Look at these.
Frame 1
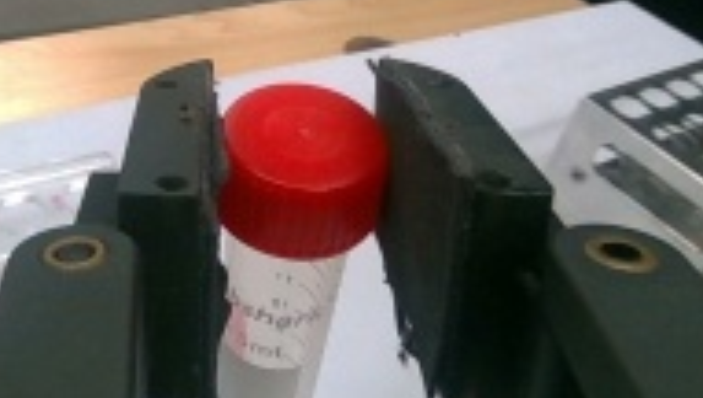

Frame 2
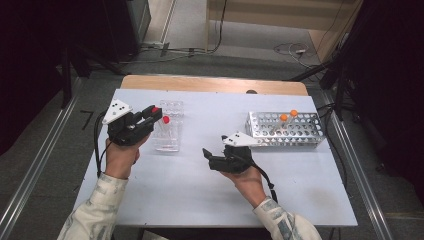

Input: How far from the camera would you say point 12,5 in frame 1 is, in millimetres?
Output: 1662 millimeters
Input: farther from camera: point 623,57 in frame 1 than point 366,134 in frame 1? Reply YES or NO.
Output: YES
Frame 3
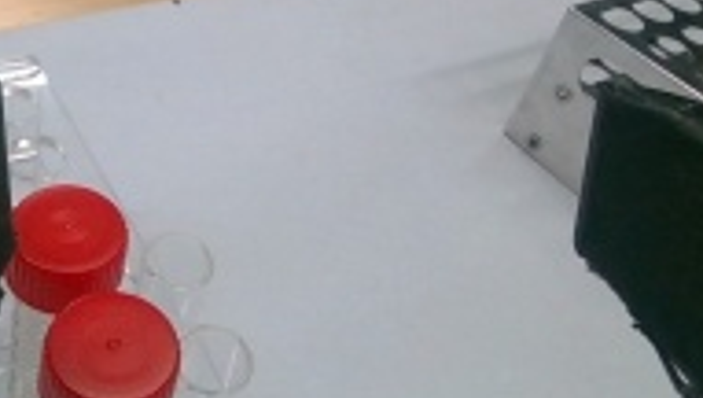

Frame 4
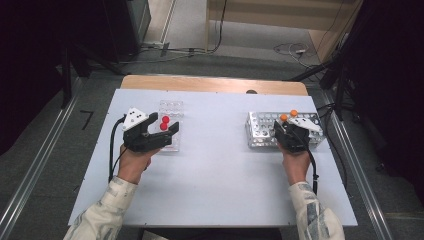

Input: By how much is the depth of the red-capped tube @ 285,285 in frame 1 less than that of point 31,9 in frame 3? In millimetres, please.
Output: 299 millimeters
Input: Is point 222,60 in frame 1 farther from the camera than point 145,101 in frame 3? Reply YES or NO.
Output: YES
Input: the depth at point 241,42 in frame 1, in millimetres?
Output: 534 millimeters
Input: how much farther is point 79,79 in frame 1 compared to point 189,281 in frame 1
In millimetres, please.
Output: 377 millimeters
